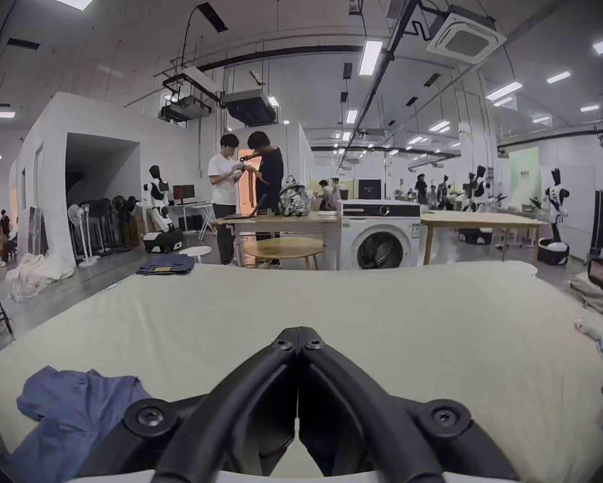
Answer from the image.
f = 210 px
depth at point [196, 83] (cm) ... 341.3
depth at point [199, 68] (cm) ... 309.4
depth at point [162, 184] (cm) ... 313.5
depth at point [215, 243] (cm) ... 404.0
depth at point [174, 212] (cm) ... 497.2
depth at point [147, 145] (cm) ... 381.2
